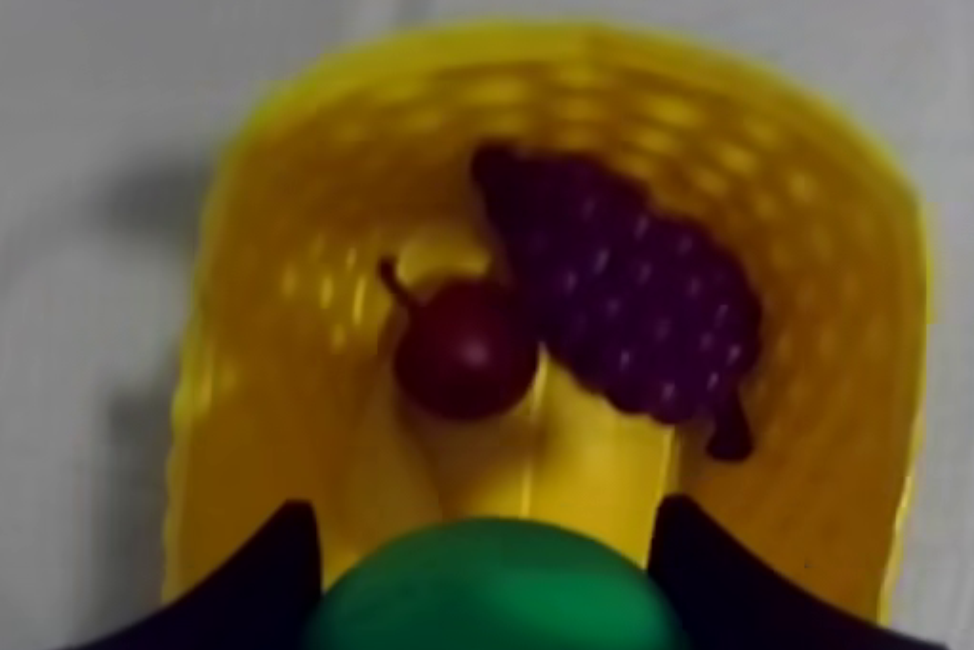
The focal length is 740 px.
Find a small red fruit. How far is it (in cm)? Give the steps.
Position in the image: (464, 349)
Endpoints: (397, 340), (535, 358)
Size in pixels = sqrt((535 - 397)**2 + (358 - 340)**2) = 139 px
True size ~ 4.8 cm
Distance from the camera = focal length * true size / size in pixels = 740 * 4.8 / 139 = 25.6 cm
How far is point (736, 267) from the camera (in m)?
0.243
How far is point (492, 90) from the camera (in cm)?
21.4
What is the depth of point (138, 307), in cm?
31.2
